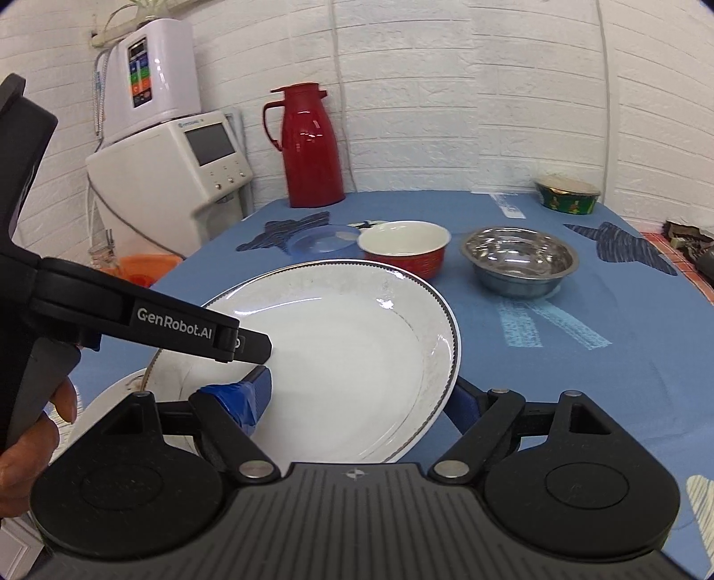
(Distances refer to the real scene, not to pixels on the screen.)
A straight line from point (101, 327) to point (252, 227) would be 62.0 centimeters long.
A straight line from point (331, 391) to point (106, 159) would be 92.8 centimeters long.
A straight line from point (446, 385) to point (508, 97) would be 76.9 centimeters long.
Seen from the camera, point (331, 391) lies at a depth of 14.3 centimeters.
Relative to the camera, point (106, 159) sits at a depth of 65.8 centimeters.
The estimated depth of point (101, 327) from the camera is 8.0 centimeters.
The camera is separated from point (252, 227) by 66.7 centimeters.
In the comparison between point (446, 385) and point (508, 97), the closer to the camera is point (446, 385).
